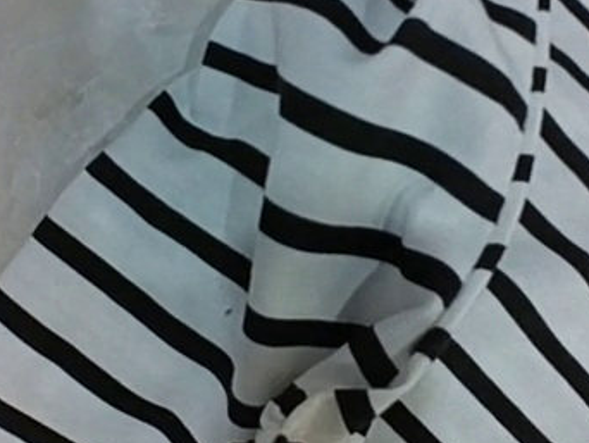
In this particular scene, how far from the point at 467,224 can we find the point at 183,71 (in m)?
0.07

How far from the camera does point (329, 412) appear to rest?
0.373 feet

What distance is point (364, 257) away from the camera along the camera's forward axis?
0.359ft

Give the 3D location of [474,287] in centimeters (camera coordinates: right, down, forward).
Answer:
(3.6, 1.3, 11.3)

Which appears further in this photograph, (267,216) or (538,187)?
(538,187)

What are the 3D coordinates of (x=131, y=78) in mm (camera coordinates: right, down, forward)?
(-37, -32, 125)

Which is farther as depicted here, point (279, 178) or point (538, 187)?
point (538, 187)

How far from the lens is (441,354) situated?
0.12 m

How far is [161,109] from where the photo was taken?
0.399 feet

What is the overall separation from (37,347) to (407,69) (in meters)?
0.10

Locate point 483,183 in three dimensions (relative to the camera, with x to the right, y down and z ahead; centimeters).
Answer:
(3.6, -0.7, 10.8)

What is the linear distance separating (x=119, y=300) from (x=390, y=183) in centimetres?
6.2

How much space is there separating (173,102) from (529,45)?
0.08 metres

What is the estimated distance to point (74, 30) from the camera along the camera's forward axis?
0.409 ft

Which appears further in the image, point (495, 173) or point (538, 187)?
point (538, 187)

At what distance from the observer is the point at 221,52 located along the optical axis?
0.399ft

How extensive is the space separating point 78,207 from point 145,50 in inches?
1.52

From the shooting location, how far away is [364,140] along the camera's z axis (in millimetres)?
106

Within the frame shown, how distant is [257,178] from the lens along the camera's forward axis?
124 mm

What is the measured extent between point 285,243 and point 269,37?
0.148 ft

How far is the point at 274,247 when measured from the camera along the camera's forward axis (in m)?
0.11
